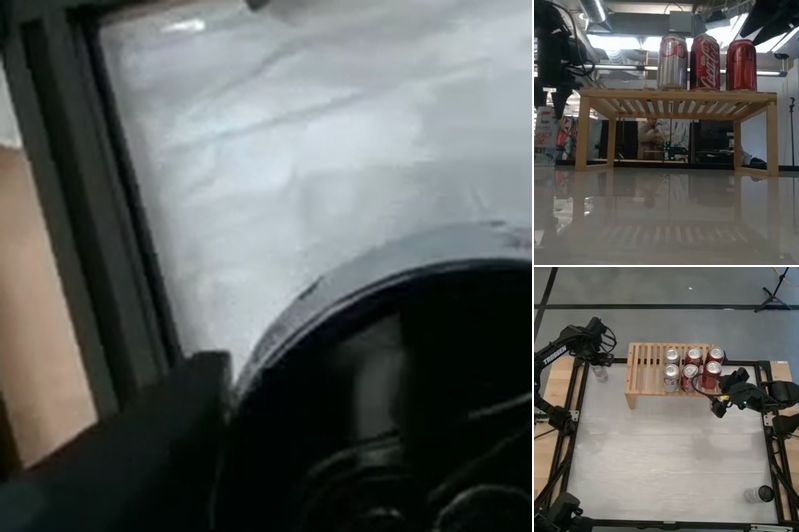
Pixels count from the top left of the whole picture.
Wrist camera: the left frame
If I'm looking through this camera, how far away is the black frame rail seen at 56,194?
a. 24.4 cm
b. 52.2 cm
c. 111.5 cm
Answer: a. 24.4 cm
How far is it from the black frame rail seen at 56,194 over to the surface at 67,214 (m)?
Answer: 0.006 m
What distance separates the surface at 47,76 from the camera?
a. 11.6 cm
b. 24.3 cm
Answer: b. 24.3 cm
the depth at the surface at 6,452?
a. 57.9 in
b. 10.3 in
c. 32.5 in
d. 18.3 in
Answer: b. 10.3 in
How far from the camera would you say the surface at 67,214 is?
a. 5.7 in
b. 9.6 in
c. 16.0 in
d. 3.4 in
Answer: b. 9.6 in
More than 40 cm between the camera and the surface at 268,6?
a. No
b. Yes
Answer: a. No
